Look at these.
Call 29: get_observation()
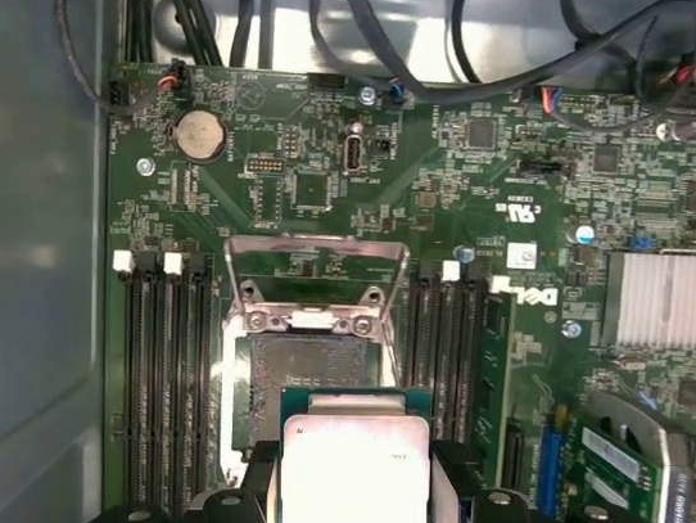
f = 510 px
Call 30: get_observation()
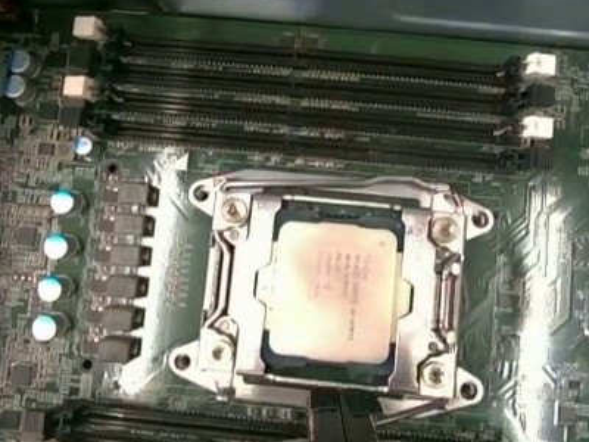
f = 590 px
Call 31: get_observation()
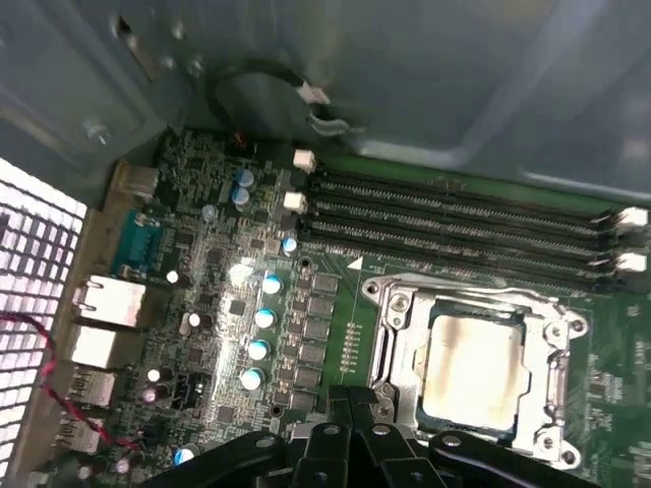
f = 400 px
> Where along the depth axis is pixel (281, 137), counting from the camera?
199mm
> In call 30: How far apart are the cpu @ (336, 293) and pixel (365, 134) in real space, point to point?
55mm
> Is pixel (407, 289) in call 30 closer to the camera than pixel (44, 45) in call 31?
no
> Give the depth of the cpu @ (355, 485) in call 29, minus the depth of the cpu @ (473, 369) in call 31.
-25mm
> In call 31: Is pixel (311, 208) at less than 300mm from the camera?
yes
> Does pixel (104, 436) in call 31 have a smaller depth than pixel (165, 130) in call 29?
yes
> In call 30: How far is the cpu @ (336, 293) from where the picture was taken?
190mm
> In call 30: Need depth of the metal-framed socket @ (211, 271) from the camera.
196mm
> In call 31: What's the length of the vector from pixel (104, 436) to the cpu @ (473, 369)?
149mm
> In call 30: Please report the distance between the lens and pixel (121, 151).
205mm
